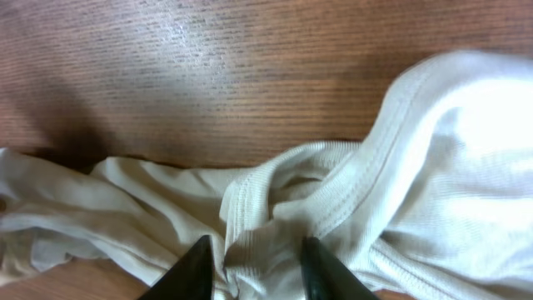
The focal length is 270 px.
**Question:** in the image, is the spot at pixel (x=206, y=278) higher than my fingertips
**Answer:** No.

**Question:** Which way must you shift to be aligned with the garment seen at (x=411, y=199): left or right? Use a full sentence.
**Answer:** To center on the garment seen at (x=411, y=199), the arm must translate right.

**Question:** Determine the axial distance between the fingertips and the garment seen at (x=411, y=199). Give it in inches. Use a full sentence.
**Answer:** Moving straight along its axis, the tool tip reaches the level of the garment seen at (x=411, y=199) after 0.5 inches.

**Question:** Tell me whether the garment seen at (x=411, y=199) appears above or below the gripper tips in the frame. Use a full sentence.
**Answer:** The garment seen at (x=411, y=199) appears above the gripper tips in the frame.

